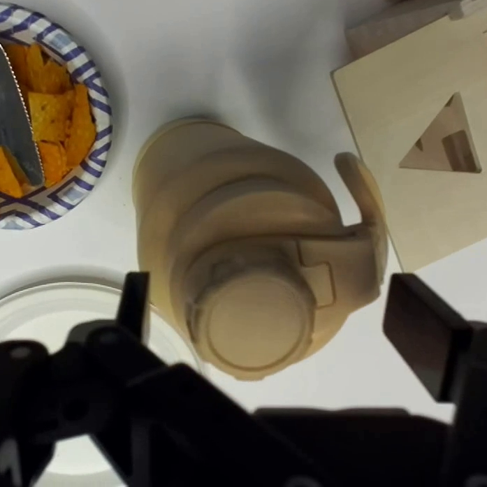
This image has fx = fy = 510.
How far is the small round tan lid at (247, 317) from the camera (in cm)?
15.9
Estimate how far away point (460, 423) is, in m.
0.08
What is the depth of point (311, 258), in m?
0.17
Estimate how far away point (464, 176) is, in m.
0.29
